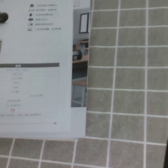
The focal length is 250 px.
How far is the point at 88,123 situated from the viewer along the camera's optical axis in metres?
0.376

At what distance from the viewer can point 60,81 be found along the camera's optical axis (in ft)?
1.307

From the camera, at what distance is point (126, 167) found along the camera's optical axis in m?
0.340

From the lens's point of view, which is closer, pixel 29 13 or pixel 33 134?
pixel 33 134

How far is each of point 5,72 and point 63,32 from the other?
0.119m

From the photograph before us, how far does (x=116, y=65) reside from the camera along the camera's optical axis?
0.410m

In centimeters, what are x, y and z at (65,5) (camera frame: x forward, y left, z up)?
(46.7, 3.4, 14.3)

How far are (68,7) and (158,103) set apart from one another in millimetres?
236

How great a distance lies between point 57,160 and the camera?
1.186 feet

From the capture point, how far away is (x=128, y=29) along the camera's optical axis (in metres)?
0.437

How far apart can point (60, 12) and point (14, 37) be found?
93mm

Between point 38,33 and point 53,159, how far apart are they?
215 millimetres

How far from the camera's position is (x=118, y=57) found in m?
0.416

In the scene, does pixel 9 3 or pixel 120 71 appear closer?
pixel 120 71

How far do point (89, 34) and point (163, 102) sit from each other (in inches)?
6.58

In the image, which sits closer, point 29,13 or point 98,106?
point 98,106

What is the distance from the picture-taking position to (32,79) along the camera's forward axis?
40.5cm

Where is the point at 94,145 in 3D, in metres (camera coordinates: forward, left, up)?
(0.360, -0.015, -0.088)

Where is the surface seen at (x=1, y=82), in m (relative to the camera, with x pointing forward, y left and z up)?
(0.409, 0.132, 0.003)

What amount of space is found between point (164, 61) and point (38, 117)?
0.212 meters

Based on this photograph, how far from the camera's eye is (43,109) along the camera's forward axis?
0.381 m
